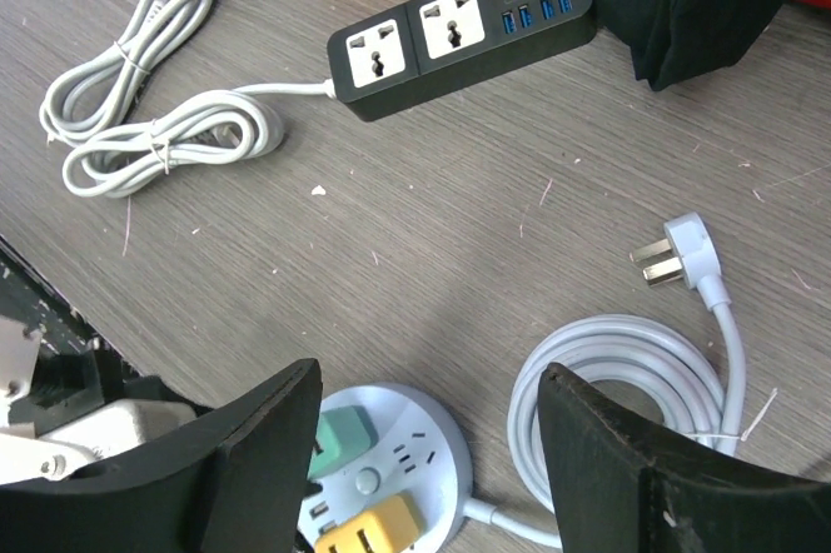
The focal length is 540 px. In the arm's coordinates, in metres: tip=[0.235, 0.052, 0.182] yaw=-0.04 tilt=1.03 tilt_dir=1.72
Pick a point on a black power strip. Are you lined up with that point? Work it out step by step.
Black power strip: at (433, 46)
Going straight down, the gripper lands at: (521, 375)
Gap right in the picture ≈ -0.041 m
Gap up in the picture ≈ 0.190 m
Picture right, in the arm's axes = (cos(yaw), sin(yaw)) = (cos(-0.04), sin(-0.04)) = (0.999, -0.040)
Picture up, in the arm's axes = (-sin(yaw), cos(yaw)) = (0.040, 0.999)
Move = gap right * picture right + gap up * picture up = -0.041 * (0.999, -0.040) + 0.190 * (0.040, 0.999) = (-0.033, 0.191) m
Goal = tip + move = (0.235, 0.052) + (-0.033, 0.191) = (0.202, 0.243) m
Length of the move = sqrt((-0.033)^2 + 0.191^2) = 0.194 m
Lined up (within 0.02 m)? 0.194 >= 0.02, so no
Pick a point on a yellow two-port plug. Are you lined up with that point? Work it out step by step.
Yellow two-port plug: at (359, 544)
Going straight down, the gripper lands at: (521, 375)
Gap right in the picture ≈ -0.069 m
Gap up in the picture ≈ -0.082 m
Picture right, in the arm's axes = (cos(yaw), sin(yaw)) = (cos(-0.04), sin(-0.04)) = (0.999, -0.040)
Picture up, in the arm's axes = (-sin(yaw), cos(yaw)) = (0.040, 0.999)
Move = gap right * picture right + gap up * picture up = -0.069 * (0.999, -0.040) + (-0.082) * (0.040, 0.999) = (-0.072, -0.079) m
Goal = tip + move = (0.235, 0.052) + (-0.072, -0.079) = (0.163, -0.027) m
Length of the move = sqrt((-0.072)^2 + (-0.079)^2) = 0.107 m
Lined up (within 0.02 m)? 0.107 >= 0.02, so no
